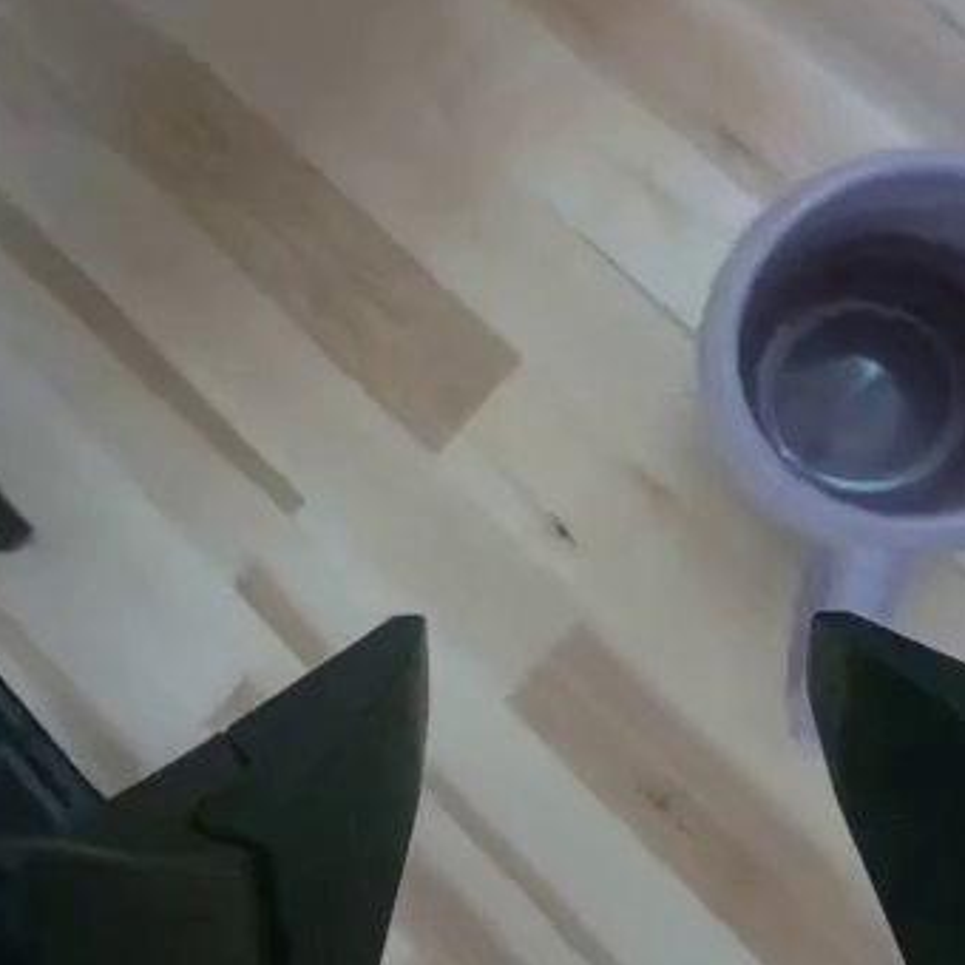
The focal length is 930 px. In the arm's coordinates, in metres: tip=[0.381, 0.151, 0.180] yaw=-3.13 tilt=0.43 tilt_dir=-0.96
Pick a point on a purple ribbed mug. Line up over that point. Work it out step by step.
Purple ribbed mug: at (921, 327)
Going straight down, the gripper lands at: (719, 541)
Gap right in the image ≈ 0.061 m
Gap up in the image ≈ 0.066 m
Image right, in the arm's axes = (cos(yaw), sin(yaw)) = (cos(-3.13), sin(-3.13)) = (-1.000, -0.012)
Image up, in the arm's axes = (-sin(yaw), cos(yaw)) = (0.012, -1.000)
Move = gap right × image right + gap up × image up = 0.061 × (-1.000, -0.012) + 0.066 × (0.012, -1.000) = (-0.060, -0.067) m
Goal = tip + move = (0.381, 0.151) + (-0.060, -0.067) = (0.321, 0.084) m
Distance to move = √((-0.060)² + (-0.067)²) = 0.090 m
Lined up before moving (within 0.02 m)? 0.090 ≥ 0.02, so no
